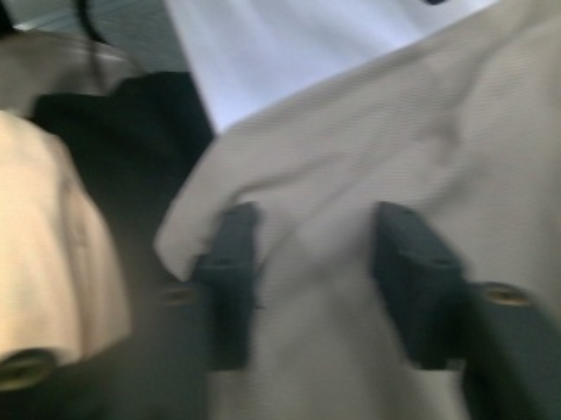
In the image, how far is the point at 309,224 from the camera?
0.108 m

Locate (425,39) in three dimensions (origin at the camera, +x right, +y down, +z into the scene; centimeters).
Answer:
(5.3, -6.2, 13.8)

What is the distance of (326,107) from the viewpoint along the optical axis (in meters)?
0.128

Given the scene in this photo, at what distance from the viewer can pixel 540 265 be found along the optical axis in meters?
0.104

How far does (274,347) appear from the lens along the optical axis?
9.4cm

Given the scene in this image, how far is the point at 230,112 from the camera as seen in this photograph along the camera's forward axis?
0.134 m

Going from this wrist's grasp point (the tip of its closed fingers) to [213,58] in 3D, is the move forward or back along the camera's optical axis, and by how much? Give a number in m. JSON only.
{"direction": "forward", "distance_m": 0.034}

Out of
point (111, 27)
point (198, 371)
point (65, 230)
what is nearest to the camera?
point (198, 371)

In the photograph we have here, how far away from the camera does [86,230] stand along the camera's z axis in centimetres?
19.3

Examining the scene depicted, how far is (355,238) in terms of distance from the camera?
10.5cm

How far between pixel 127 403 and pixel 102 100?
264 mm

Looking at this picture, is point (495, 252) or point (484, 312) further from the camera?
point (495, 252)

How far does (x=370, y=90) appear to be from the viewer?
130mm

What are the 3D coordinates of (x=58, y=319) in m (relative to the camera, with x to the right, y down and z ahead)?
(-0.094, 0.047, 0.161)

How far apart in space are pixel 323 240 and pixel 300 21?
0.300 feet

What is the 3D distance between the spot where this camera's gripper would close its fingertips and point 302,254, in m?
0.011

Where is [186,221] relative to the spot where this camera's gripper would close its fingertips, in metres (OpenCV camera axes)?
(-0.039, -0.003, 0.010)

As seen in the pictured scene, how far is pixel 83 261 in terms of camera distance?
0.183 metres

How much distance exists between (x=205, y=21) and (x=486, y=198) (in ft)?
0.409

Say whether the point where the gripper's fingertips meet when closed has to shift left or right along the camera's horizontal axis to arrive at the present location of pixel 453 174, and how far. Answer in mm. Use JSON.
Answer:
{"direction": "right", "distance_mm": 43}

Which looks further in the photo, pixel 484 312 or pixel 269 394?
pixel 269 394

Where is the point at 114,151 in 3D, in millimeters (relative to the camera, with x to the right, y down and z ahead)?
(-104, -37, 240)

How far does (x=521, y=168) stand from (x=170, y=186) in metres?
0.180

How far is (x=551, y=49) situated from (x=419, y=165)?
2.78 inches

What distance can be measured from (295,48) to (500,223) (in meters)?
0.093

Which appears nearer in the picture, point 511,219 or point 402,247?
point 402,247

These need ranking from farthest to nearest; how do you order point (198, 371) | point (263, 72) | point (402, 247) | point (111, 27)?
1. point (111, 27)
2. point (263, 72)
3. point (402, 247)
4. point (198, 371)
